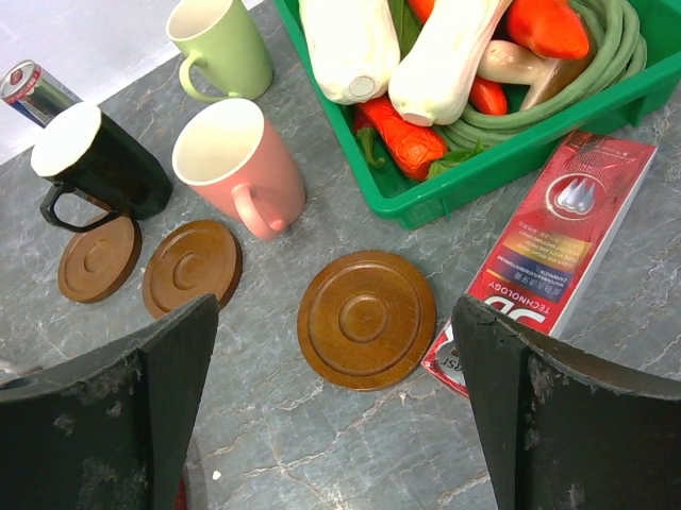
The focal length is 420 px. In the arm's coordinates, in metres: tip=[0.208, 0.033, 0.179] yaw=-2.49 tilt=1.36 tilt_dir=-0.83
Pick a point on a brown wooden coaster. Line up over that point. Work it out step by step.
Brown wooden coaster: at (367, 316)
Going straight down, the gripper lands at: (424, 381)
Gap right in the image ≈ -0.037 m
Gap up in the image ≈ 0.051 m
Image right, in the arm's axes = (cos(yaw), sin(yaw)) = (cos(-2.49), sin(-2.49)) = (-0.795, -0.606)
Image up, in the arm's axes = (-sin(yaw), cos(yaw)) = (0.606, -0.795)
Move = gap right · image right + gap up · image up = -0.037 · (-0.795, -0.606) + 0.051 · (0.606, -0.795) = (0.060, -0.018) m
Target = tip + move = (0.208, 0.033) + (0.060, -0.018) = (0.268, 0.015) m
Length of the move = √(0.060² + (-0.018)²) = 0.063 m
Lined up to begin with (within 0.02 m)? 0.063 ≥ 0.02, so no
